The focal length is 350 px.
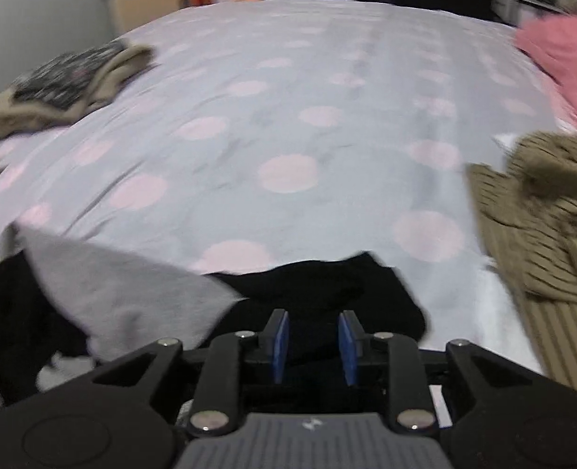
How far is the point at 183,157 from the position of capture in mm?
450

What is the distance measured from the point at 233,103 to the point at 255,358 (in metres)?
0.539

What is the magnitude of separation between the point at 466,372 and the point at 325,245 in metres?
0.261

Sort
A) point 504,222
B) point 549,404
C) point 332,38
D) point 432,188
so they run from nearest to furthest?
1. point 549,404
2. point 504,222
3. point 432,188
4. point 332,38

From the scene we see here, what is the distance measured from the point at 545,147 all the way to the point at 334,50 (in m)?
0.546

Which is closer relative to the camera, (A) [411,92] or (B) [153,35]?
(A) [411,92]

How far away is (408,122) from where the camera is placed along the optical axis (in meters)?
0.482

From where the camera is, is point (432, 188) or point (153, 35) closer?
point (432, 188)

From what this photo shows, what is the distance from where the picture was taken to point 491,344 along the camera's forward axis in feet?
0.746

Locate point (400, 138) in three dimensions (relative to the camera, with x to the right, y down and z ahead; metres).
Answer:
(0.151, -0.132, 0.452)

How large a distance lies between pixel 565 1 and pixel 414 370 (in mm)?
2157

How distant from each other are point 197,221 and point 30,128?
55.0 cm

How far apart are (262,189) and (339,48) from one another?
1.793 feet

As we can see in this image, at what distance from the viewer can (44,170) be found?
47.3 cm

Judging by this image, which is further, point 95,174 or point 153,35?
point 153,35

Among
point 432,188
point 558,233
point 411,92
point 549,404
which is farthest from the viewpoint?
point 411,92

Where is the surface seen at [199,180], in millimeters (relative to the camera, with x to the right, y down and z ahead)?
(-107, -65, 412)

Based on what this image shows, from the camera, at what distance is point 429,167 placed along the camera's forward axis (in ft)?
1.322

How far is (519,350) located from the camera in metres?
0.219

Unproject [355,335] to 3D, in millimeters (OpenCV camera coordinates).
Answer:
(20, 31, 102)

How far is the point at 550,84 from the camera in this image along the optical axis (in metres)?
0.614

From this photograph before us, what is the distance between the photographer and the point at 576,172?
240mm

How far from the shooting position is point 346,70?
25.18 inches
